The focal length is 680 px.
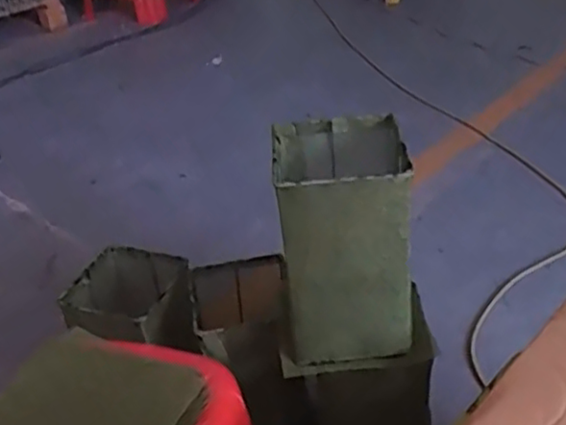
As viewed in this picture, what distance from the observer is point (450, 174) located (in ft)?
5.351

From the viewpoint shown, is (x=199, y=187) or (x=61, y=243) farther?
(x=199, y=187)

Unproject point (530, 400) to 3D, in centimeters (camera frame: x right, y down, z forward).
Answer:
(22.7, 17.2, 62.4)

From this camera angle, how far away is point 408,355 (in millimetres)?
790

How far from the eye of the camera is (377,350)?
79.5cm

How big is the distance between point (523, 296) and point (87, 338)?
81.4 centimetres

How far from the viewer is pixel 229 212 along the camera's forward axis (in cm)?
166.5

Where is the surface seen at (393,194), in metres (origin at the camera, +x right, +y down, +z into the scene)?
(0.111, -0.018, 0.685)

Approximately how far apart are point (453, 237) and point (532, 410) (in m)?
0.831

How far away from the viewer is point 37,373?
0.709m

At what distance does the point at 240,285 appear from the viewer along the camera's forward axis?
3.305 feet

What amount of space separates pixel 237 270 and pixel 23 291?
63.5cm

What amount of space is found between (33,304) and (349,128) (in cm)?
87.6

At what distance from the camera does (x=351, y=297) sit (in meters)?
0.771

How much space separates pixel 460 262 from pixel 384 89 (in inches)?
36.81

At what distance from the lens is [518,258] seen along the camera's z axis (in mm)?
1339

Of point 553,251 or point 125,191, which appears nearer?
point 553,251

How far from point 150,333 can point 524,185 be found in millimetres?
997

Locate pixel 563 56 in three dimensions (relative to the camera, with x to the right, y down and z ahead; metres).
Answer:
(0.879, -0.489, 2.142)

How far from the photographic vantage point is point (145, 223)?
1.626 m

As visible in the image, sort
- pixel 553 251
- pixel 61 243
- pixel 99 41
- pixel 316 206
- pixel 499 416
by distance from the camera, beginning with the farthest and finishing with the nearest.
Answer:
pixel 99 41, pixel 61 243, pixel 553 251, pixel 316 206, pixel 499 416

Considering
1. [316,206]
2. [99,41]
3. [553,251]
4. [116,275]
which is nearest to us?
[316,206]
